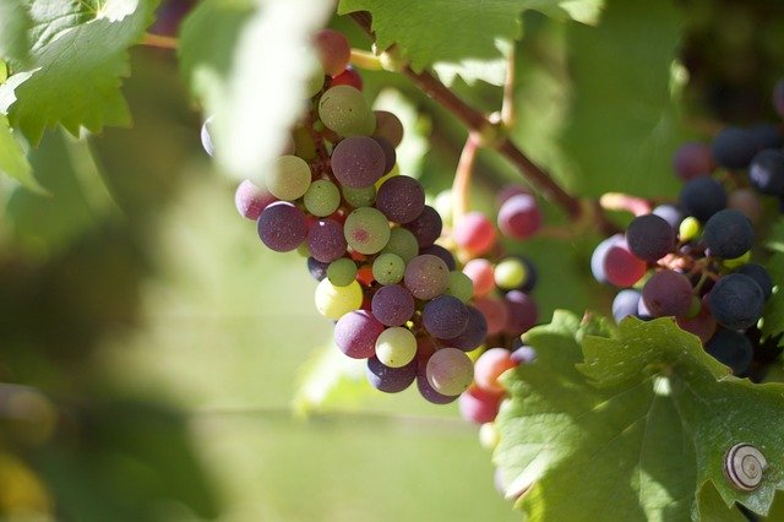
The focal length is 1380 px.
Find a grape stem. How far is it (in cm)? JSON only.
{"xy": [499, 143], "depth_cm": 41.8}
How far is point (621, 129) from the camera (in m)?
0.502
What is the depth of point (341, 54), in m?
0.362
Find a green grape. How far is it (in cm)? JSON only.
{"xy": [346, 112], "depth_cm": 35.2}
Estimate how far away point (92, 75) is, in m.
0.356
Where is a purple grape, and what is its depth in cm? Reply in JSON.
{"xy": [358, 162], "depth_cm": 34.7}
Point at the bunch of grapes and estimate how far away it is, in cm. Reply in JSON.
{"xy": [390, 243], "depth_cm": 36.0}
